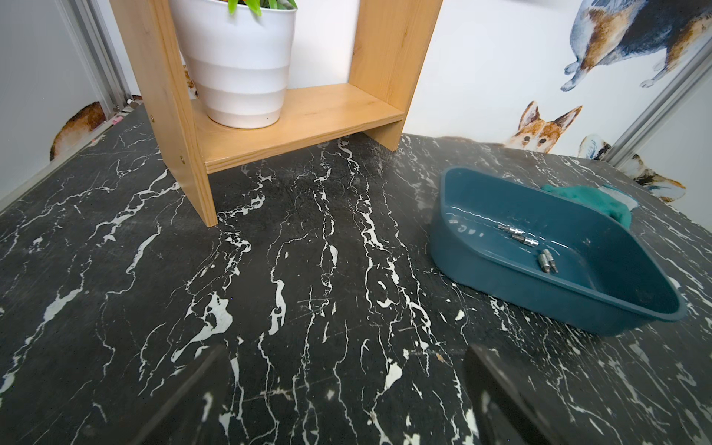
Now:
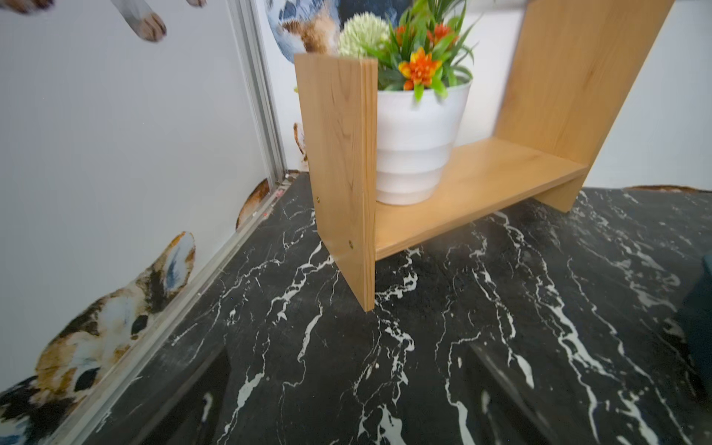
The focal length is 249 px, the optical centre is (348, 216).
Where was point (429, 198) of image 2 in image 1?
[273, 125]
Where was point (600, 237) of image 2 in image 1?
[409, 168]
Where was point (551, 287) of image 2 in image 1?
[367, 201]
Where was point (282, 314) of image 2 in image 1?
[109, 236]
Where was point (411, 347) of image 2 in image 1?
[247, 249]
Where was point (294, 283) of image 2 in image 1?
[128, 208]
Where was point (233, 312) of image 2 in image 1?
[38, 239]
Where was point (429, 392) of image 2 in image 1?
[257, 278]
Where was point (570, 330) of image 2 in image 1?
[370, 227]
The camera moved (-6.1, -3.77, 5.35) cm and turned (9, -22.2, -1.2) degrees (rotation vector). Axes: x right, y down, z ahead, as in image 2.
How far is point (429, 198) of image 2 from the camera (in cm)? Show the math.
Match in image 1: (273, 125)
Lens distortion: small
Without the rotation = (273, 125) rotated by (-9, 22.2, 1.2) degrees = (374, 170)
Shift in x = 374 - 429 = -55 px
Pixels from centre = 374 - 348 = 26 px
Depth = (focal length × move right - pixels from centre × move ahead) / shift = (249 × (-6.1) - 26 × 5.35) / (-55) = (-1518.9 - 139.1) / (-55) = -1658 / (-55) = 30.1 cm
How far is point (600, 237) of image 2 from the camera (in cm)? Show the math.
Match in image 1: (409, 168)
Lens distortion: small
Without the rotation = (409, 168) rotated by (-9, 22.2, 1.2) degrees = (527, 205)
Shift in x = 527 - 600 = -73 px
Pixels from centre = 527 - 348 = 179 px
Depth = (focal length × move right - pixels from centre × move ahead) / shift = (249 × (-6.1) - 179 × 5.35) / (-73) = (-1518.9 - 957.65) / (-73) = -2476.55 / (-73) = 33.9 cm
